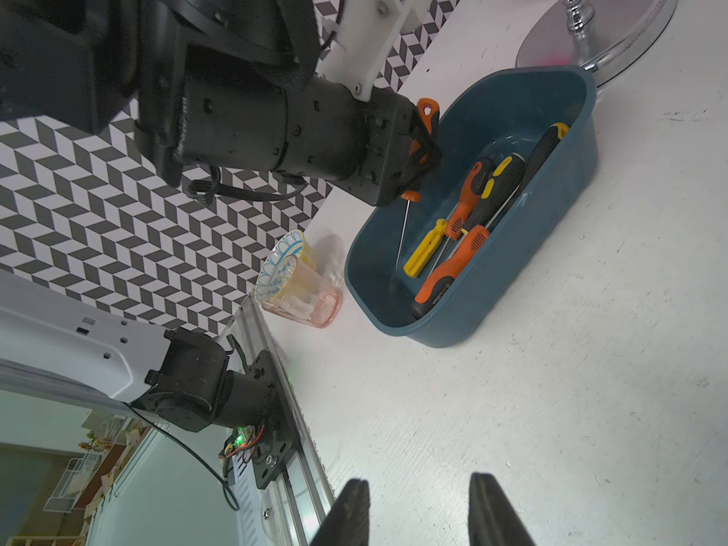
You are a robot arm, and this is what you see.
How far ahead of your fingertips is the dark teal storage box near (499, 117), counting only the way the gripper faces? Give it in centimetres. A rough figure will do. approx. 32cm
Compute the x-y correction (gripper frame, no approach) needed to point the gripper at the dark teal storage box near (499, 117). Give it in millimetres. right 98mm, up 93mm
